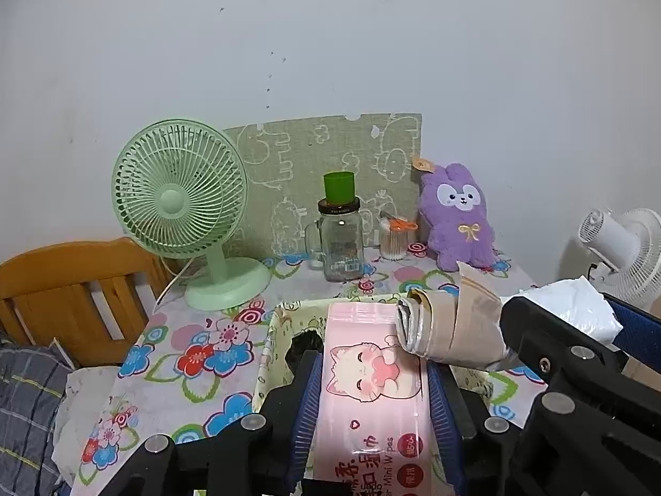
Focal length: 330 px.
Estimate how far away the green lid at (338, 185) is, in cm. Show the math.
Real size ≈ 5.5 cm
Endpoints: (338, 171), (339, 205)
Size in pixels = √((339 − 338)² + (205 − 171)²) = 34 px
Distance from the camera = focal length × real size / size in pixels = 330 × 5.5 / 34 = 53.4 cm
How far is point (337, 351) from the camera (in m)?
0.122
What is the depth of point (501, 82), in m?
0.591
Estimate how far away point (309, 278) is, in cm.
61.2
